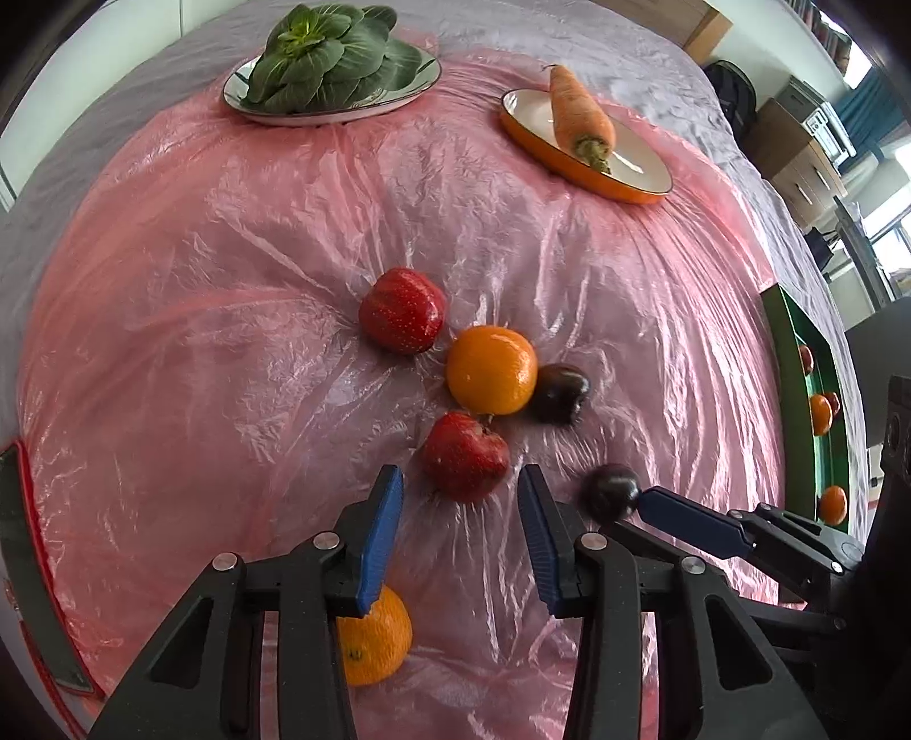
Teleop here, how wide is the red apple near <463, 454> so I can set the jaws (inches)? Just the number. 1.2
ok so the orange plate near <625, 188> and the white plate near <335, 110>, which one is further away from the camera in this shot orange plate
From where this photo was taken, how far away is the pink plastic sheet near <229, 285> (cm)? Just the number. 11.6
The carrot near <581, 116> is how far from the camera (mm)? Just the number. 196
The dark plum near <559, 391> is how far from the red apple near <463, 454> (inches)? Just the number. 2.0
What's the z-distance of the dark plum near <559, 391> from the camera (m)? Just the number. 0.143
